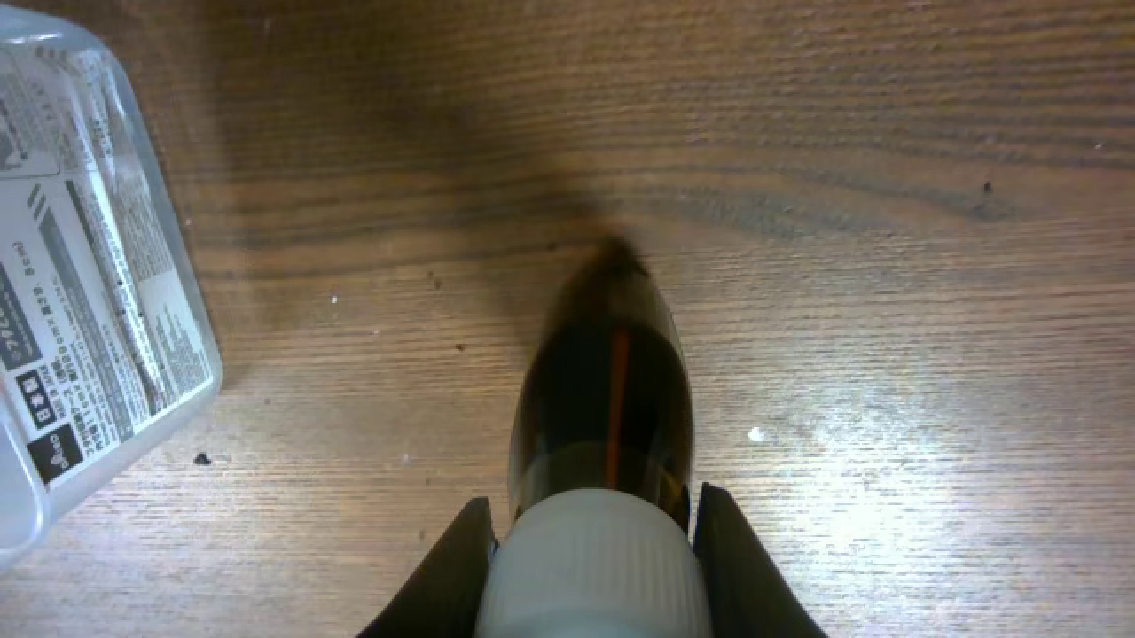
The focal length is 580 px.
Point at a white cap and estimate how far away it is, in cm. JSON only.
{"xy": [596, 573], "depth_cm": 6.6}
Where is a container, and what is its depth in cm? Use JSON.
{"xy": [109, 346], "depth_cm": 13.6}
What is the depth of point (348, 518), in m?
0.197
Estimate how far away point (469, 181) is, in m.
0.157
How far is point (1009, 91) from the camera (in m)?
0.137
